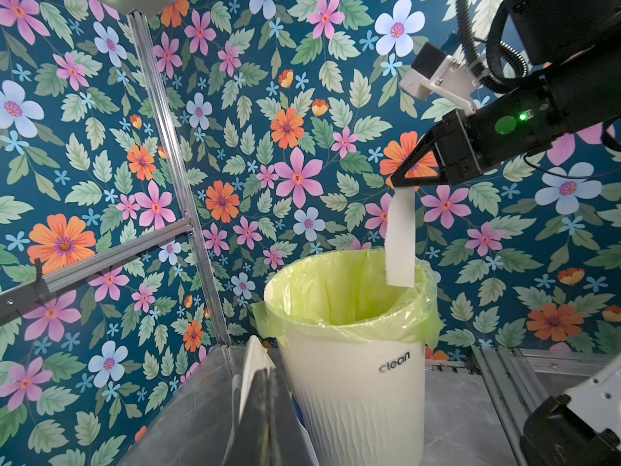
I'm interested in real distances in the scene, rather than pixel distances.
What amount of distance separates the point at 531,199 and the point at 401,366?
1.479 ft

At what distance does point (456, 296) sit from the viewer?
0.687 metres

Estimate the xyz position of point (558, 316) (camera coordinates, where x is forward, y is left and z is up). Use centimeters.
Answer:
(64.9, -52.5, -16.9)

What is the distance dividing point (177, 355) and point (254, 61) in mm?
764

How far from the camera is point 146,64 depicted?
2.222 feet

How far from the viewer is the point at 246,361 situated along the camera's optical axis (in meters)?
0.350

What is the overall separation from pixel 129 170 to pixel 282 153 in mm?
396

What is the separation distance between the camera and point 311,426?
68 millimetres

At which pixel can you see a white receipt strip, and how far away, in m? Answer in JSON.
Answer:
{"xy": [401, 237], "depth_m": 0.374}

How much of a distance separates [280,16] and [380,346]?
66.9cm

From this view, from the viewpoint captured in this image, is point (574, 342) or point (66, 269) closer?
point (66, 269)

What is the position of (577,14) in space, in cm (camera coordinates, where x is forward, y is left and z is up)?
(21.6, -18.5, 14.4)

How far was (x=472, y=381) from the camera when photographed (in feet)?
2.091

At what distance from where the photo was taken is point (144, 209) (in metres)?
0.638

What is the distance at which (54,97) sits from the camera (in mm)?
460

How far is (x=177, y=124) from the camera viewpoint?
28.71 inches

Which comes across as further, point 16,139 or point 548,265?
point 548,265
